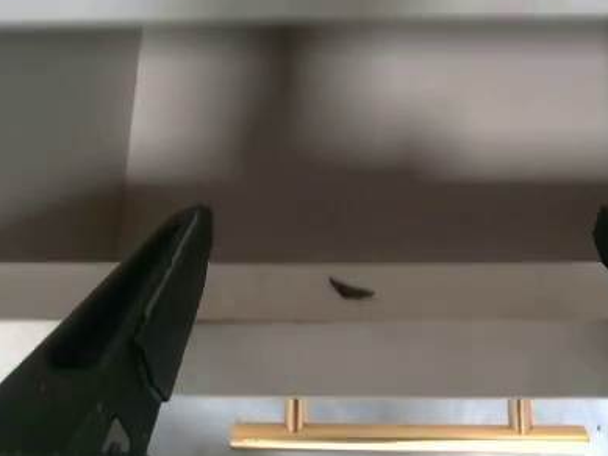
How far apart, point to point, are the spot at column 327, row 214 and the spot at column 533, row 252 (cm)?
13.5 cm
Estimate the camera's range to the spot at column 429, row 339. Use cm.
12.6 cm
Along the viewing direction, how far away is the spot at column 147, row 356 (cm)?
9.5 cm
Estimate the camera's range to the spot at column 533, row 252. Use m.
0.311 m
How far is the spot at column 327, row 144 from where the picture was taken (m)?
0.340 m
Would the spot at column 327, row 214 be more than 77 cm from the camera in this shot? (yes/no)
no
